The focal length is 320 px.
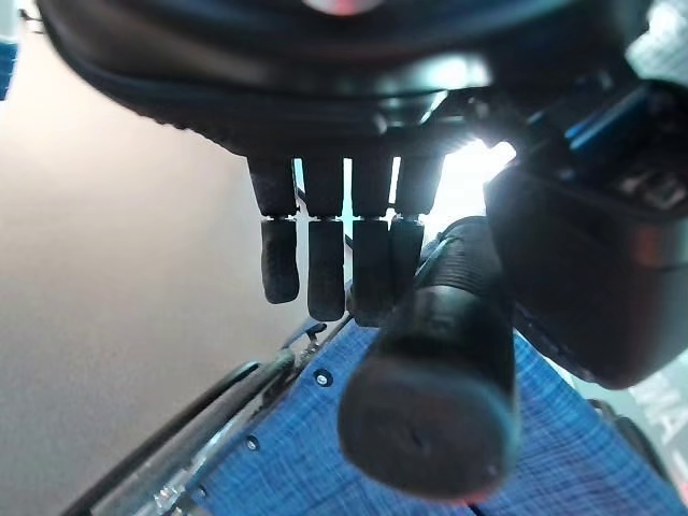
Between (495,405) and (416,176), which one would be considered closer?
(495,405)

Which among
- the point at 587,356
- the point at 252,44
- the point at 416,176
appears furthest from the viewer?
the point at 416,176

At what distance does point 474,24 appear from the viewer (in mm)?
42

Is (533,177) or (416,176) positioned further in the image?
(416,176)

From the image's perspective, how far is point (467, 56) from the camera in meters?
0.047

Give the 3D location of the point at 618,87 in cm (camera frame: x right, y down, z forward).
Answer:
(4.3, -3.0, 5.3)

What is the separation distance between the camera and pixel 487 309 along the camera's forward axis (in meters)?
0.087

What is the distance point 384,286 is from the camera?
124mm

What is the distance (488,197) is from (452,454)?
0.050 m

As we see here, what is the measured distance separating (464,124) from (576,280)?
39 mm

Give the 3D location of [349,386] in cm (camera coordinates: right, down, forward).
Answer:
(-0.2, 2.5, 7.0)

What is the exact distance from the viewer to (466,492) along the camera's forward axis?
0.061 metres

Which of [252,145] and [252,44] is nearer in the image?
[252,44]

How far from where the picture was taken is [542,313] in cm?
6.9

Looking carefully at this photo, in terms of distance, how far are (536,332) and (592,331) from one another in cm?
1.3

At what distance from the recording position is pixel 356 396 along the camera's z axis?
69 millimetres

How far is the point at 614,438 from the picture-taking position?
0.657 feet

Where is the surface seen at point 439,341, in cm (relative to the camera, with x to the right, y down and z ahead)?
(1.7, 1.5, 7.0)

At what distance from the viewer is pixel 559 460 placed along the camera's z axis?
222mm

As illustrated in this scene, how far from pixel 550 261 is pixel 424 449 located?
0.144 ft

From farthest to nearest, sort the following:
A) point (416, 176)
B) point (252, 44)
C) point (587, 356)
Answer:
point (416, 176), point (587, 356), point (252, 44)

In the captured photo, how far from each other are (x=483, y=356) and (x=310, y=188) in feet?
0.253
